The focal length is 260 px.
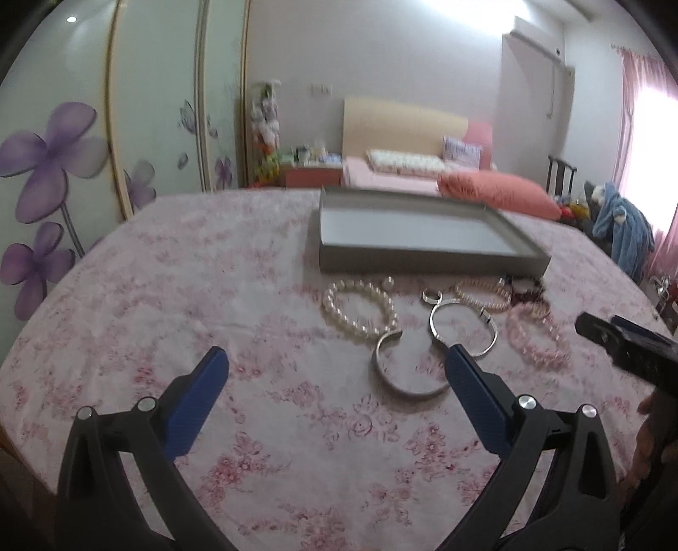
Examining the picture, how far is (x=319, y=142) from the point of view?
2090 millimetres

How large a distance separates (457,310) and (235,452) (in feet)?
0.745

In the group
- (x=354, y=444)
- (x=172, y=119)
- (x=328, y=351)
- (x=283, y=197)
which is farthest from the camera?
(x=172, y=119)

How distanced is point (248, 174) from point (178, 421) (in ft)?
8.003

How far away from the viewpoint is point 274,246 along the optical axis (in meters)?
0.318

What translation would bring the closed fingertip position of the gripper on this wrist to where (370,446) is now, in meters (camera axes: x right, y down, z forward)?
(0.020, 0.069, 0.004)

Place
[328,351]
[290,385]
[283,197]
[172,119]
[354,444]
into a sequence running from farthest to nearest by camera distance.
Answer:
[172,119] > [283,197] > [328,351] > [290,385] > [354,444]

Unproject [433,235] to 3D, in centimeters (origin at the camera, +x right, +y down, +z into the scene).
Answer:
(14.2, -6.1, 36.9)

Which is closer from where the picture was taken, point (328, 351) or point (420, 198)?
point (328, 351)

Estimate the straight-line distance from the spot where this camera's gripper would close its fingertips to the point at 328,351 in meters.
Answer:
0.069

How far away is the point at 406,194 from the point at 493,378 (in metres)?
0.407

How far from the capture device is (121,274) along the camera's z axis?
0.251 metres

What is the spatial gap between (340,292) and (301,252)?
0.084m

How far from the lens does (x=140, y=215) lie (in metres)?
0.409

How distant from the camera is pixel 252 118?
1.776m

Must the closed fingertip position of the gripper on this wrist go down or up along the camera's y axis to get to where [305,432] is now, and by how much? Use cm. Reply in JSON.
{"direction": "down", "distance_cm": 6.2}

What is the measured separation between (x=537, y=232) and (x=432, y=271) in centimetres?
39.1

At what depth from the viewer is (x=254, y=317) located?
8.58 inches

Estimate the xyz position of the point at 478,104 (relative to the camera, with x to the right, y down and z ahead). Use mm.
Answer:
(1374, -1687, 1863)

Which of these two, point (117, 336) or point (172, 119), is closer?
point (117, 336)

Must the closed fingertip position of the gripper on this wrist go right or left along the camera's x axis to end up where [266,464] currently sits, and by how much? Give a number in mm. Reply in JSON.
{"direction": "left", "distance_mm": 42}

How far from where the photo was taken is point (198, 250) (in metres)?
0.305

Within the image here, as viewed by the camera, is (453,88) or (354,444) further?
(453,88)

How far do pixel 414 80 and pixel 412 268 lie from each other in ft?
7.810

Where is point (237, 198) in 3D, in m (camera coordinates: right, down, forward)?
(-0.194, -0.151, 0.464)

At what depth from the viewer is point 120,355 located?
0.529 feet

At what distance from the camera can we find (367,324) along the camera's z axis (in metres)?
0.221
